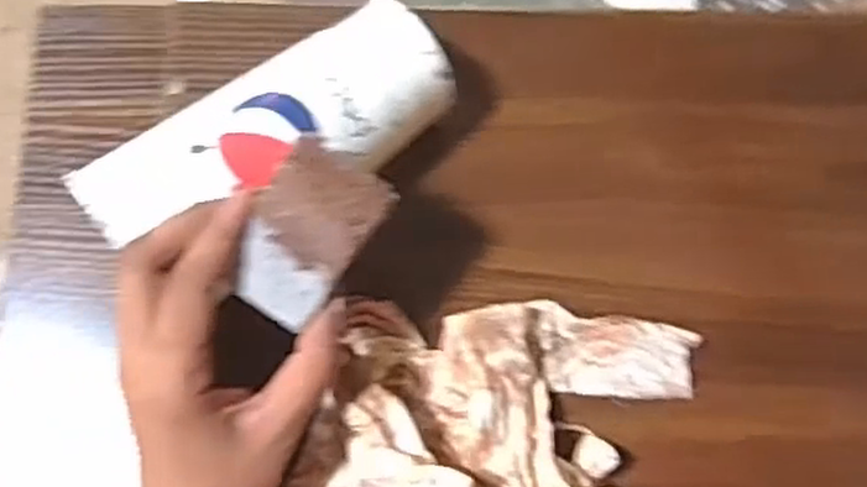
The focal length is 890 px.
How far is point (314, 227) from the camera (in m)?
0.350
